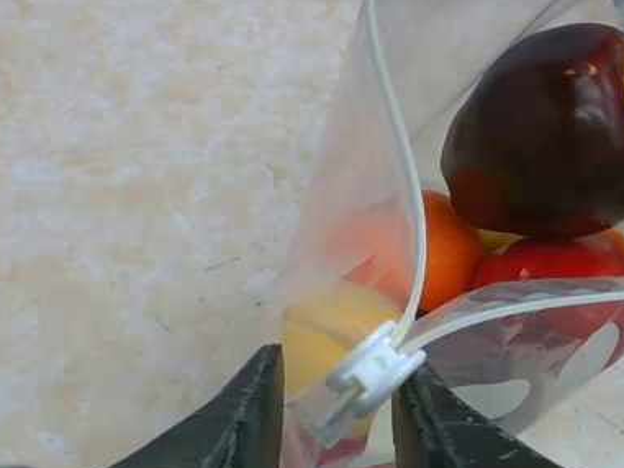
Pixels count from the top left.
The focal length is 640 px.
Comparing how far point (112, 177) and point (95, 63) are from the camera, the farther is point (95, 63).
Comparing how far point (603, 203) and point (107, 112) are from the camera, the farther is point (107, 112).
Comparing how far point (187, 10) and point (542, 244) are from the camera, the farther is point (187, 10).
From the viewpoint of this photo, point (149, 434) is 13.4 in away.
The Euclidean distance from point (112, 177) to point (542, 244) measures 13.0 in.
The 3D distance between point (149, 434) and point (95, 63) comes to 13.2 in.
